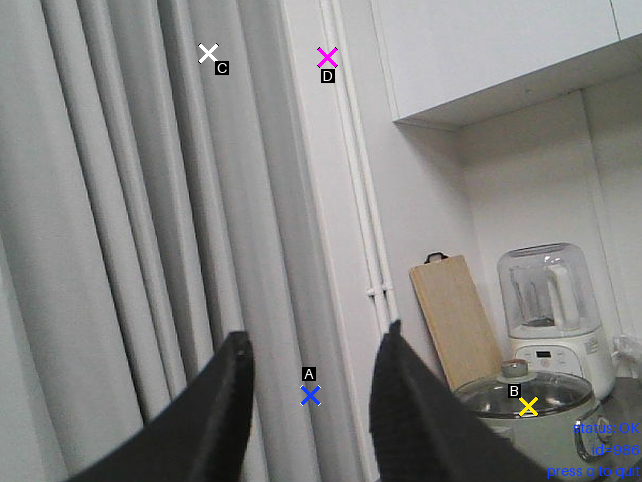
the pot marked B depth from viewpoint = 94 cm
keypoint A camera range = 98 cm
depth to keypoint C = 90 cm
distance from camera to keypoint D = 113 cm
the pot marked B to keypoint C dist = 83 cm
